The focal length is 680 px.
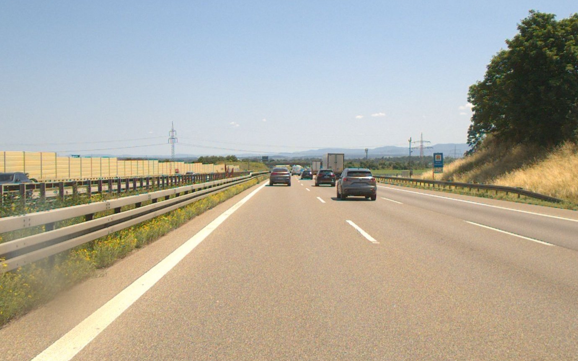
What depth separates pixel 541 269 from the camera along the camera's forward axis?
10.6 m

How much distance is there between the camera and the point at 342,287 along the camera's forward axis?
345 inches

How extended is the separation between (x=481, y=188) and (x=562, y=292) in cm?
3855

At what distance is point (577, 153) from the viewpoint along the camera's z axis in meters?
47.8

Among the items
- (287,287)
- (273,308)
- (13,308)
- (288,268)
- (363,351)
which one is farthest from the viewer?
(288,268)

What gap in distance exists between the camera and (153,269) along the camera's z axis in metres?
10.2

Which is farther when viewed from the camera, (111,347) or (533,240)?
(533,240)

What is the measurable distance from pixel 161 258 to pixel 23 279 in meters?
4.01

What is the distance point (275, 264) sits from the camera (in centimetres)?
1080

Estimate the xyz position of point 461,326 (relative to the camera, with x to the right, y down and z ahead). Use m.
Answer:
(1.71, 1.37, 6.72)

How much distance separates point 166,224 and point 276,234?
101 inches

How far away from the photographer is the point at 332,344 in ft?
19.2

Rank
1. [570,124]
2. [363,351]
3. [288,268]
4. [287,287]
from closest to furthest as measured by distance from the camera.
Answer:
[363,351] < [287,287] < [288,268] < [570,124]

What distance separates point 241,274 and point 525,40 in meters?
51.9

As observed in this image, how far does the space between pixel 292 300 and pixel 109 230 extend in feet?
15.8

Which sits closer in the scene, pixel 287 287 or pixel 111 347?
pixel 111 347

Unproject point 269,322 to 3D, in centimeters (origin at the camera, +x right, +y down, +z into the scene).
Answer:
(-19, 135, 674)

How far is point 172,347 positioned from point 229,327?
0.89m

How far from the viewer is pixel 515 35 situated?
55227mm

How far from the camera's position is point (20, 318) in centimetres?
691

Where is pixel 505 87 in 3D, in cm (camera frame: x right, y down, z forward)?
(1868, -760, 5798)

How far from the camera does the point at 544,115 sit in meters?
55.0

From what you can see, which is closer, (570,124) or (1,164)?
(570,124)
